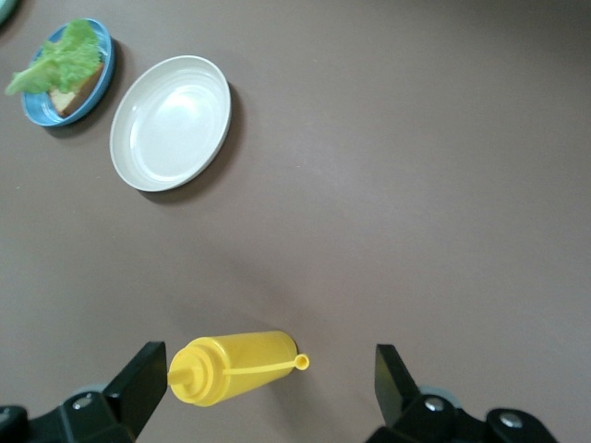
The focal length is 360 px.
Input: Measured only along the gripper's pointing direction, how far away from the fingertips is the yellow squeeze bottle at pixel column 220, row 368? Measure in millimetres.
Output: Around 80 millimetres.
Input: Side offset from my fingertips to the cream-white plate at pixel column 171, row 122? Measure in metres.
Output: Left by 0.165 metres.
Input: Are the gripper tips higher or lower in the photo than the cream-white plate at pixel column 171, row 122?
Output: Lower.
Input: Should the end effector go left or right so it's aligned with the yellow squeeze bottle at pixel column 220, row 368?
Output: Left.
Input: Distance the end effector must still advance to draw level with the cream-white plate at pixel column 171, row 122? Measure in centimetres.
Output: Around 36.3 centimetres.
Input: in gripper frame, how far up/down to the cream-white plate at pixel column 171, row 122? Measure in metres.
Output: Up by 0.162 metres.
